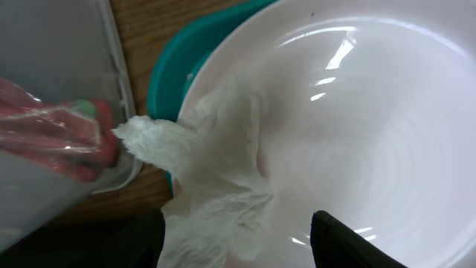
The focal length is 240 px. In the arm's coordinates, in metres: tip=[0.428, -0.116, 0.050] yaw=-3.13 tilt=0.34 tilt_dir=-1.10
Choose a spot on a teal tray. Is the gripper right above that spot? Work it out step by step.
Teal tray: at (190, 47)
Spot straight below the gripper: (247, 186)
Gap right in the image ≈ -0.033 m
Gap up in the image ≈ 0.075 m
Image right, in the arm's axes = (cos(yaw), sin(yaw)) = (cos(-3.13), sin(-3.13)) = (-1.000, -0.012)
Image up, in the arm's axes = (-sin(yaw), cos(yaw)) = (0.012, -1.000)
Move = gap right · image right + gap up · image up = -0.033 · (-1.000, -0.012) + 0.075 · (0.012, -1.000) = (0.034, -0.075) m
Goal = tip + move = (0.428, -0.116) + (0.034, -0.075) = (0.462, -0.191) m
Length of the move = √(0.034² + (-0.075)²) = 0.082 m
Lined up (within 0.02 m)? 0.082 ≥ 0.02, so no
